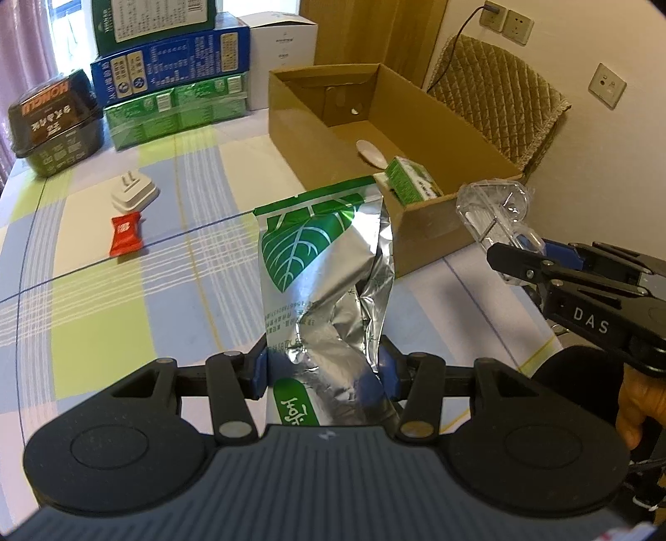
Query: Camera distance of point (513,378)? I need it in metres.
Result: 0.08
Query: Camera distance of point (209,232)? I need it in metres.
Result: 0.38
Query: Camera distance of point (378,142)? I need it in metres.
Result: 0.53
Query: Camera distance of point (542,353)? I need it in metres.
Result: 0.32
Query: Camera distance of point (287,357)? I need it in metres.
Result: 0.12
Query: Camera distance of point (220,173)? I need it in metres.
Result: 0.44
